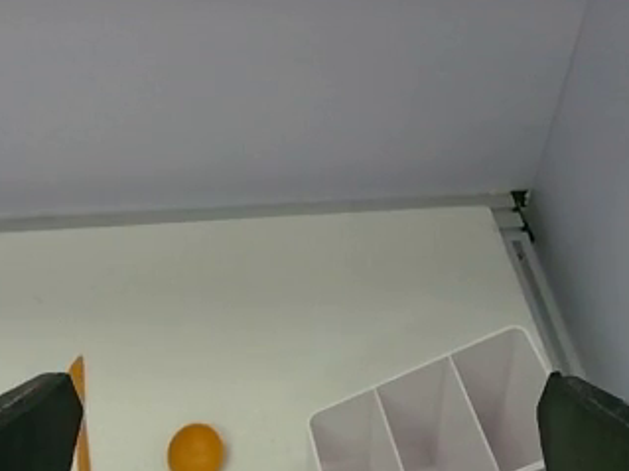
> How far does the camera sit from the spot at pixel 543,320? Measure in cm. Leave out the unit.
71.0
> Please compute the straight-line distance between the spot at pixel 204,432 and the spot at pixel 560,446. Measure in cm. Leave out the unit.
47.3
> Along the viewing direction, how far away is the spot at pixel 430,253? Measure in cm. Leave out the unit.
74.2
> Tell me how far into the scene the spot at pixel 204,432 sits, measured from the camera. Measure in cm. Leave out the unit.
57.6
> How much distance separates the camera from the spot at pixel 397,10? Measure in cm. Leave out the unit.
67.1
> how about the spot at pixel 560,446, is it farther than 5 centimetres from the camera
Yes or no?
yes
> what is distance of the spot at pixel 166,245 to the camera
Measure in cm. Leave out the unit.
73.7
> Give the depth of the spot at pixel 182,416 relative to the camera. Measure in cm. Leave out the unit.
60.1
